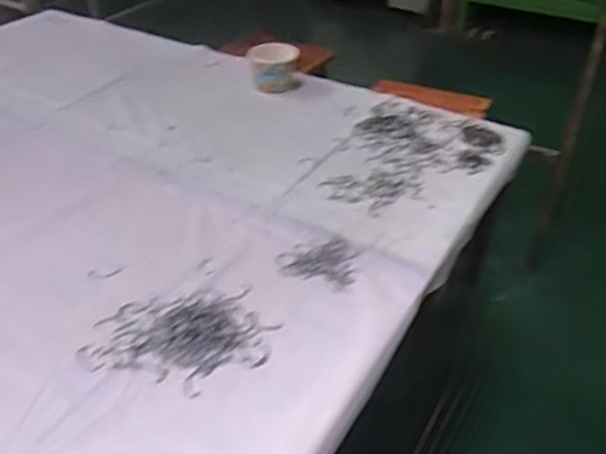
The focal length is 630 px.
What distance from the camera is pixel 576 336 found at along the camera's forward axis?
1871 millimetres

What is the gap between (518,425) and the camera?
171.2 cm

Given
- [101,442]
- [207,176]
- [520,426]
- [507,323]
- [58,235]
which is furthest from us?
[507,323]

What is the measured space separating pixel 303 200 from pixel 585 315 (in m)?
1.271

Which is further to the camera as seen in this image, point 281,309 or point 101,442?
point 281,309

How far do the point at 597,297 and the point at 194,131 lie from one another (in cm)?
134.7

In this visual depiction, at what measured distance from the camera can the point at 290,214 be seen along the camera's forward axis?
95.2cm

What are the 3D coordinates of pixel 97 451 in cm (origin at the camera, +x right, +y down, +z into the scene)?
(-19.8, 21.7, 61.5)

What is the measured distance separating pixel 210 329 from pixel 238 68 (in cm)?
73.1

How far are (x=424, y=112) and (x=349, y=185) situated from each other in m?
0.337

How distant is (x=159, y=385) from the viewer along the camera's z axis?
2.242ft

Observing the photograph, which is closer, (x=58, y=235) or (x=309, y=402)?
(x=309, y=402)

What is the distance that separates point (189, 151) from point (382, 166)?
0.350 metres

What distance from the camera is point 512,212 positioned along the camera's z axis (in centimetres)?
203.5

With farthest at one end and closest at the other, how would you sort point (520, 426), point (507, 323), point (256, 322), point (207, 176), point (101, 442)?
point (507, 323) > point (520, 426) > point (207, 176) > point (256, 322) > point (101, 442)

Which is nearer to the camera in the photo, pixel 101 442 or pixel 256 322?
pixel 101 442

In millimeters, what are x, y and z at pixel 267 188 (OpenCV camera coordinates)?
(-57, -63, 1025)

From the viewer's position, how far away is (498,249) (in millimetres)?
2028

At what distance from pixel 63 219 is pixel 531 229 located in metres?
1.536

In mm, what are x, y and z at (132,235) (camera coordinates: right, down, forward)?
(-245, 12, 915)

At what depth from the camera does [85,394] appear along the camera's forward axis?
2.191ft

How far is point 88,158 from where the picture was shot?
43.40 inches

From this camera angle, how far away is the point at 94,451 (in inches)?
24.17
